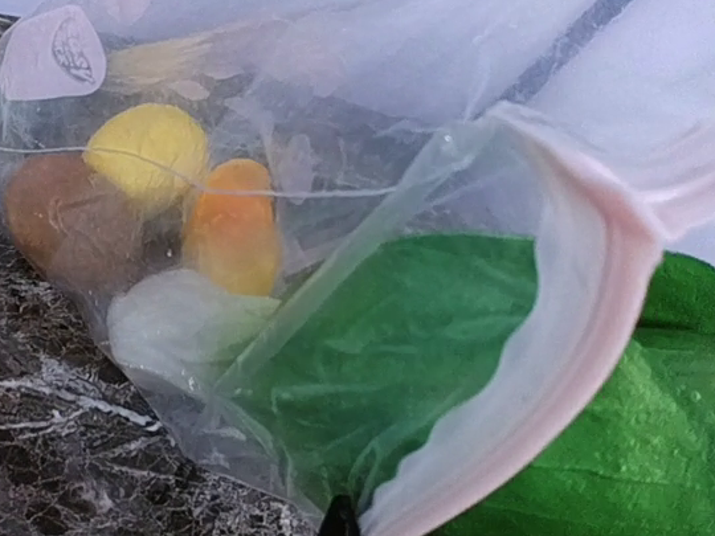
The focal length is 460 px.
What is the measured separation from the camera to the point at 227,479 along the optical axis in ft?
0.692

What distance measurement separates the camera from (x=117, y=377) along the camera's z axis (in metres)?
0.206

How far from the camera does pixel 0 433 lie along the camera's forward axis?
152 mm

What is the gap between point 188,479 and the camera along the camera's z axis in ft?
0.651

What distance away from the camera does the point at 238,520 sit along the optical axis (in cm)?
20.0

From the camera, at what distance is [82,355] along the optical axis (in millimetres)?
200

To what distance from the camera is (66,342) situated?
0.649ft

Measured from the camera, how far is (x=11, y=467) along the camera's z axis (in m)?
0.147

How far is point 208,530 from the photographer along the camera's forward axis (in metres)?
0.189
